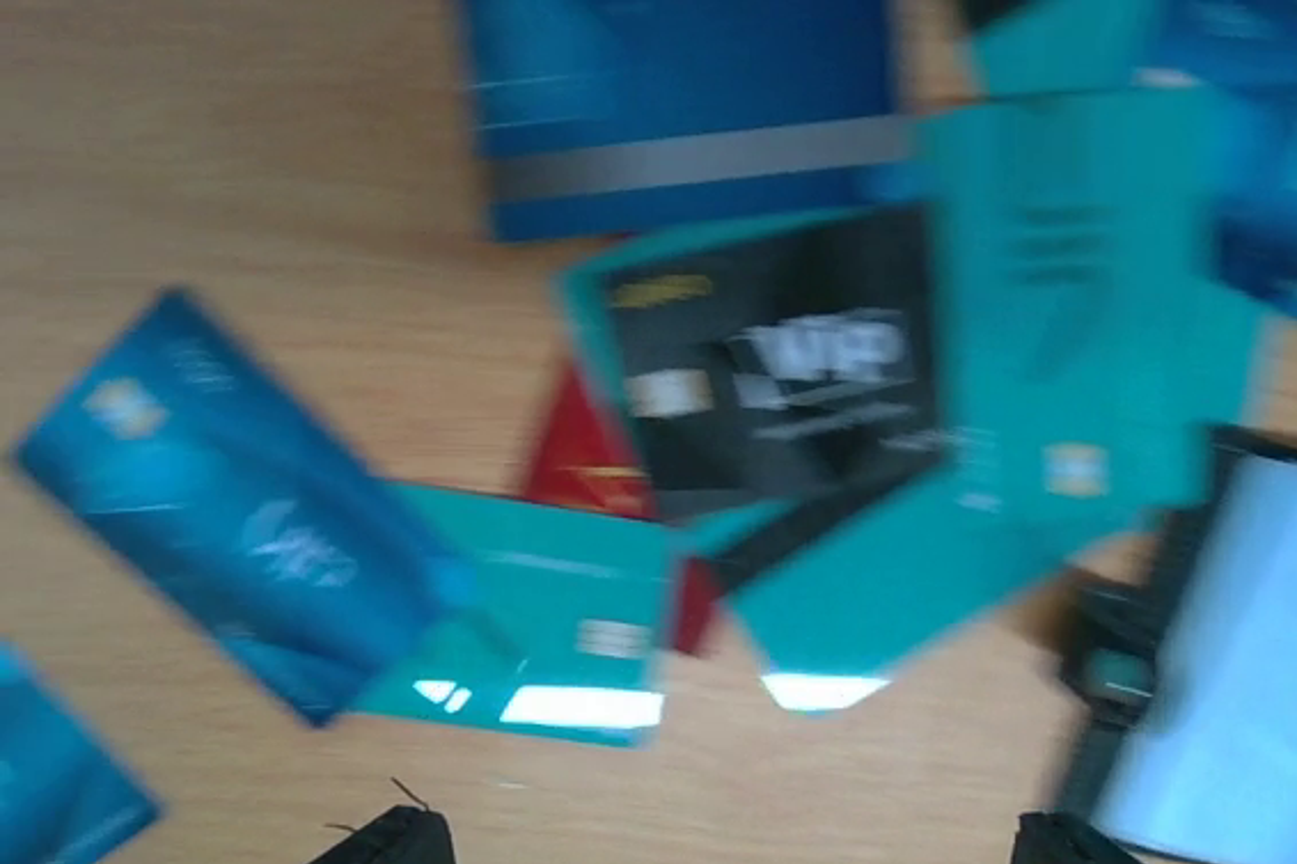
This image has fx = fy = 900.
Input: Moving from the teal credit card located at (553, 658) to the glossy blue plastic credit card located at (179, 452), does the horizontal pixel coordinate increase?
Output: no
Input: If the glossy blue plastic credit card located at (179, 452) tows the teal credit card located at (553, 658) behind it, which way is the pair heading in the image, right or left?
Output: left
Input: Reading the picture downward from its upper edge, which comes last, the glossy blue plastic credit card located at (179, 452) or the teal credit card located at (553, 658)?
Output: the teal credit card
